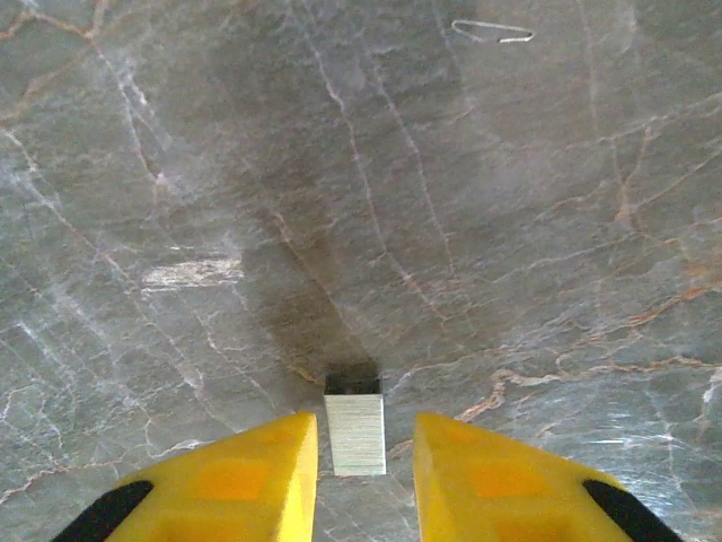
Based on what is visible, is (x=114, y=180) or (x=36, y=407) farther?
(x=36, y=407)

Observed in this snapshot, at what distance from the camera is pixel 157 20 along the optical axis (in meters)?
0.066

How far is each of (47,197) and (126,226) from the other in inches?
0.56

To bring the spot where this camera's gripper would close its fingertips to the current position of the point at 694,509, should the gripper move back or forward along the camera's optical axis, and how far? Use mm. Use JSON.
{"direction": "forward", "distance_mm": 25}

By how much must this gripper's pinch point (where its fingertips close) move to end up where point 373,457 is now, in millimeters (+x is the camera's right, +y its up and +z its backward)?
(2, -8, -5)

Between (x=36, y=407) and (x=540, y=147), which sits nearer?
(x=540, y=147)

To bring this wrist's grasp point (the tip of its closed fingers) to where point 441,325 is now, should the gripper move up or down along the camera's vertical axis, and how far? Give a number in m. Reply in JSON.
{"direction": "up", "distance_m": 0.023}

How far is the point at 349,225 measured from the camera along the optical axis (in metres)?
0.081

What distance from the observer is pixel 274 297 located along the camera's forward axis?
0.088 metres

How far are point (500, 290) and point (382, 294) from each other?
23 millimetres

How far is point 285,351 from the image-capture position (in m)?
0.095

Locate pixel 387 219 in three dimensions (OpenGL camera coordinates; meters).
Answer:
(0.004, 0.009, -0.080)

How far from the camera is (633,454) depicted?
108 mm

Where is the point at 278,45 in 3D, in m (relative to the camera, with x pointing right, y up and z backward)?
(-0.013, 0.034, -0.067)

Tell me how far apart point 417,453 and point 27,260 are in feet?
0.280

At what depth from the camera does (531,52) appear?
67 millimetres

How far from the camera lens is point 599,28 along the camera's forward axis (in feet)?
0.214

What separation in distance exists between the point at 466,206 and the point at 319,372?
48 mm

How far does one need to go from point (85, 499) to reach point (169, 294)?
7.6cm

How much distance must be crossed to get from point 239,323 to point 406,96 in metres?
0.055

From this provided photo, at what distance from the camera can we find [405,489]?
116 mm

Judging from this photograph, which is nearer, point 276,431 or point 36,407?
point 276,431

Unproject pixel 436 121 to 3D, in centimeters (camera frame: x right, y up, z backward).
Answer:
(1.2, 2.4, -7.2)

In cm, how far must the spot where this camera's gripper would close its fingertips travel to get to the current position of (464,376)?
2.4

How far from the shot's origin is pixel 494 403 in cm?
10.1
